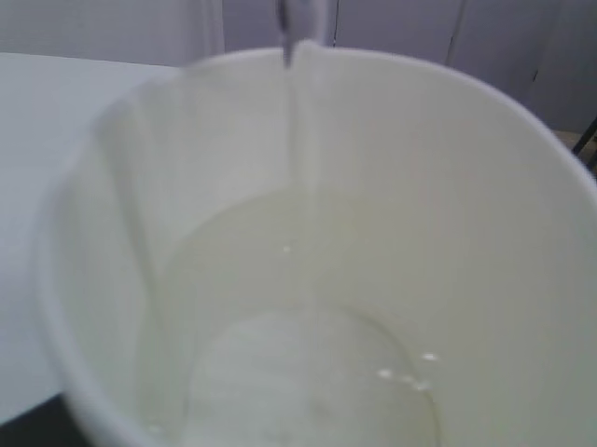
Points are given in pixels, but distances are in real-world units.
pixel <26, 338> ↔ pixel <42, 363> distance ... 22 millimetres.
pixel <27, 401> depth from viewpoint ... 228 millimetres.
pixel <42, 363> z-depth ... 244 millimetres.
